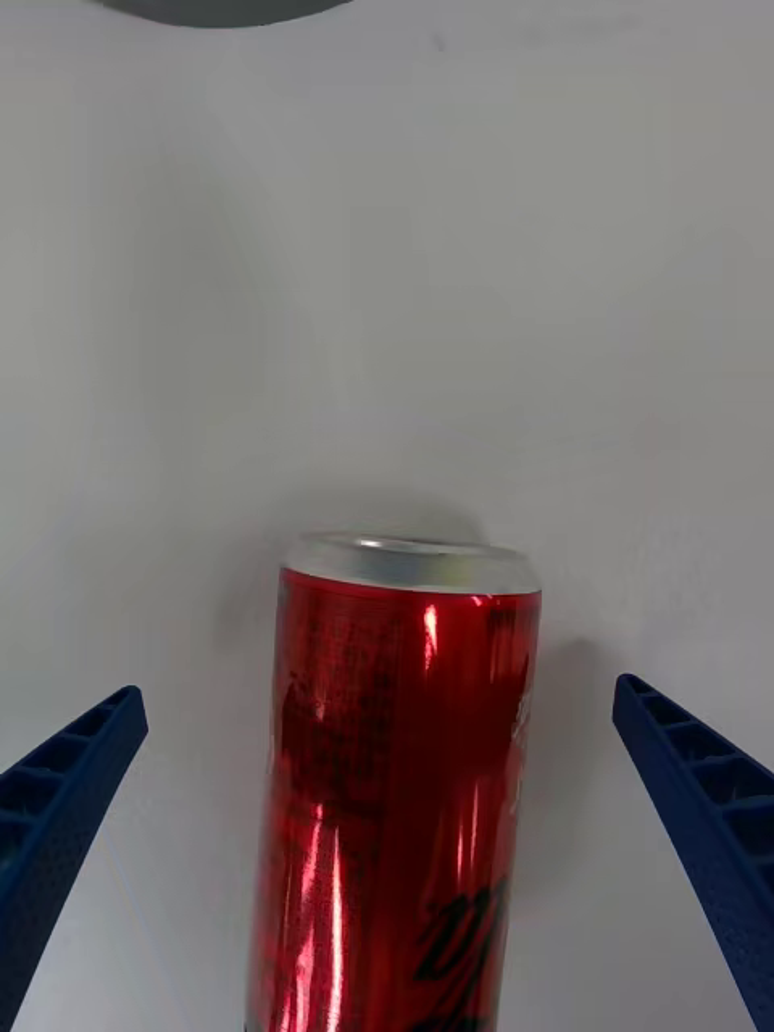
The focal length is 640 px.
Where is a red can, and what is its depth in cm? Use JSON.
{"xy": [403, 774], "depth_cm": 10.6}
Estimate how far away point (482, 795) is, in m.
0.109
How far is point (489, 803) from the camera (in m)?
0.110
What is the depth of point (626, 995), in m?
0.154
